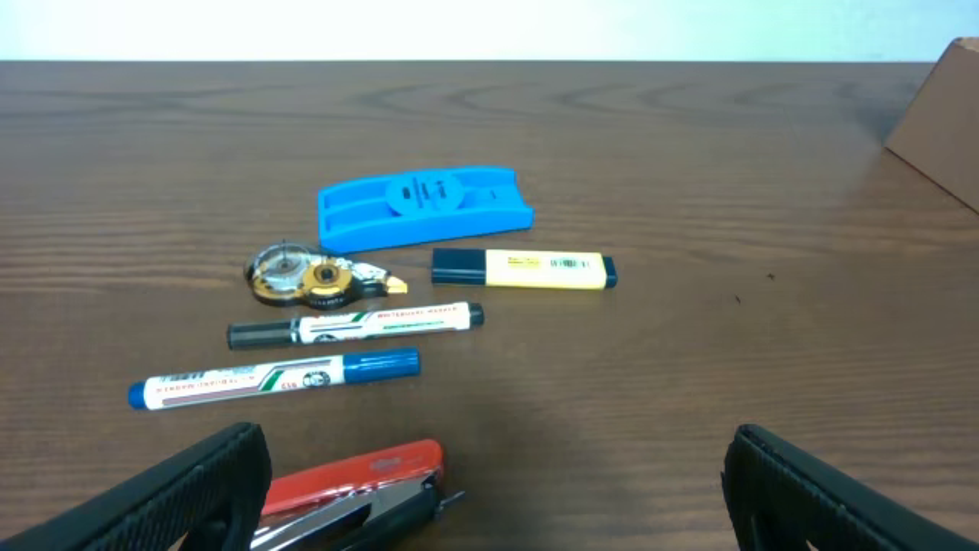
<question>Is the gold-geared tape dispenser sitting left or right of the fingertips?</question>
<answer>Hmm, left.</answer>
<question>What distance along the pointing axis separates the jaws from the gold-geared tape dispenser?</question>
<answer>19.9 centimetres from the fingertips.</answer>
